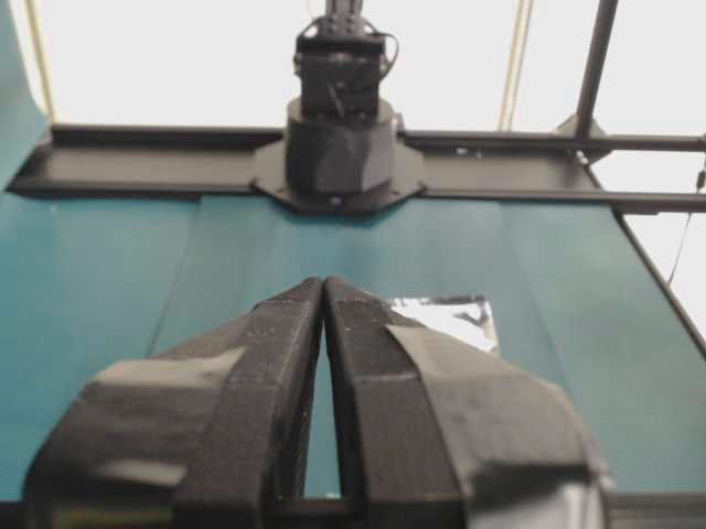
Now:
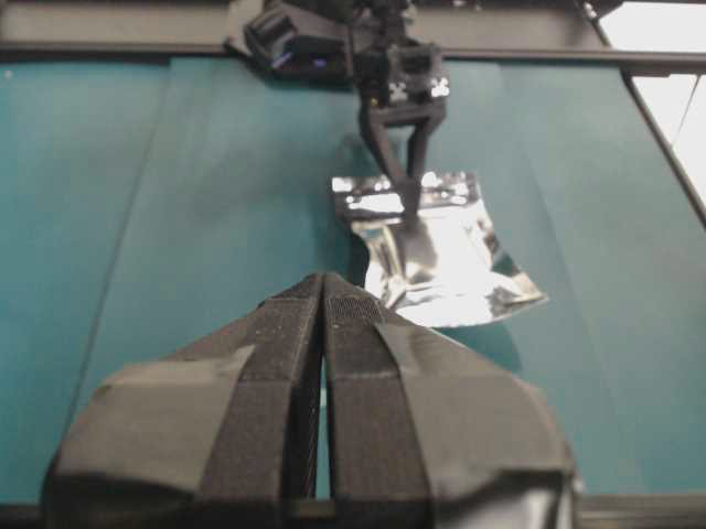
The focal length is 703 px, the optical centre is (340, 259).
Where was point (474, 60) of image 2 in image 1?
[477, 199]
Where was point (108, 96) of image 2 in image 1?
[143, 228]
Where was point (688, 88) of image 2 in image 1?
[676, 224]
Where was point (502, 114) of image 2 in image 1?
[504, 245]
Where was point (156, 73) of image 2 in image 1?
[187, 209]
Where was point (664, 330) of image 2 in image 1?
[664, 439]
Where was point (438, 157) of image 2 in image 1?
[445, 282]
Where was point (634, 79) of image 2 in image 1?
[626, 217]
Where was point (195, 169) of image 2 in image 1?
[221, 291]
